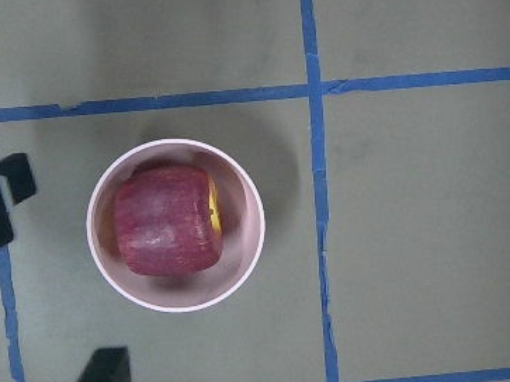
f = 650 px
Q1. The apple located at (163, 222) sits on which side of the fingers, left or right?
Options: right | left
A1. left

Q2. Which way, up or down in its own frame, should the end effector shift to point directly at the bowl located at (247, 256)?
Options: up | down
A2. down

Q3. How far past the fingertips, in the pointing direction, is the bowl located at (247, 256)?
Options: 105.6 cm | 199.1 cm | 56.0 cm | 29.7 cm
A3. 29.7 cm

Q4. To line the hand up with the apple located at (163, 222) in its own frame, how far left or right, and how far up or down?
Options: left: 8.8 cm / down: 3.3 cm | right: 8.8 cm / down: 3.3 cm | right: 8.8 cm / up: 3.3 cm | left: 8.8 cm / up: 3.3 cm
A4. left: 8.8 cm / down: 3.3 cm

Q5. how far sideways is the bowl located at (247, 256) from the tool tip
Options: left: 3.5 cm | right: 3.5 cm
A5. left: 3.5 cm

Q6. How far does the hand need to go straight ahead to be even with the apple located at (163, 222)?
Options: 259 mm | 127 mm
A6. 259 mm

